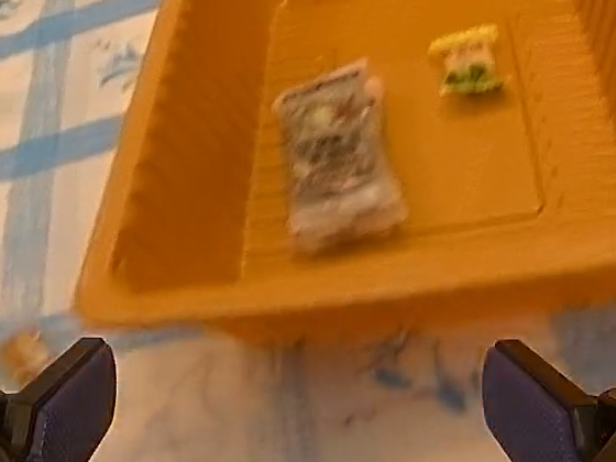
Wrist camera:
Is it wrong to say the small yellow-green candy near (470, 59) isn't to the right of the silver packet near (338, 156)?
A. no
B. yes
B. yes
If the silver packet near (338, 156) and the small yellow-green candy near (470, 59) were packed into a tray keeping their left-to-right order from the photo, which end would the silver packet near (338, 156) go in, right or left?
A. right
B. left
B. left
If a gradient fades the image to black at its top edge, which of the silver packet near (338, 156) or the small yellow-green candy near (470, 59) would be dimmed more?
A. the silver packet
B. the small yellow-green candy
B. the small yellow-green candy
